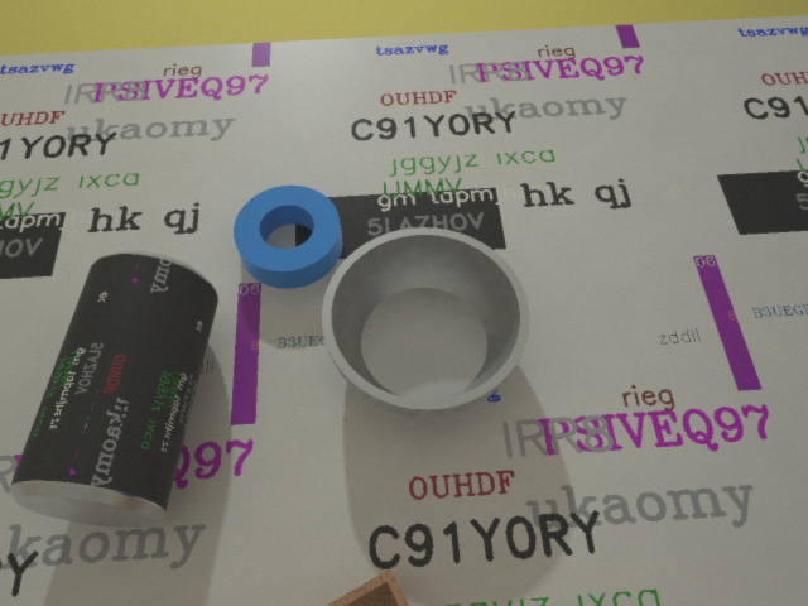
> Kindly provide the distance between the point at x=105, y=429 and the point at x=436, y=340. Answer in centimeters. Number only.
17
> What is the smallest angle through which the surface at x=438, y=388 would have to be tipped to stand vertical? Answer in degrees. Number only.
90
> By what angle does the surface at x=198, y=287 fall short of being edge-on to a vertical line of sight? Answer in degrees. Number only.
27
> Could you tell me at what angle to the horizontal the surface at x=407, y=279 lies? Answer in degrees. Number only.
51
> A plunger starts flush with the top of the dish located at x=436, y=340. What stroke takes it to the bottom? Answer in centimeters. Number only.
3
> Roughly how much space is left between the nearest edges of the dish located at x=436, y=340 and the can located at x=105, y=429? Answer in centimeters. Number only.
6
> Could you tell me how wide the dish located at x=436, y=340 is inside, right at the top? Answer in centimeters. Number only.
10
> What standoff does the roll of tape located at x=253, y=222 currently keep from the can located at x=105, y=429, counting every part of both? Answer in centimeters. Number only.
3
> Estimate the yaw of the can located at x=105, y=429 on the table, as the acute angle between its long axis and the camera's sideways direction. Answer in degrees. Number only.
85
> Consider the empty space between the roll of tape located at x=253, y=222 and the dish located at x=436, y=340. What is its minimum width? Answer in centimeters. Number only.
2
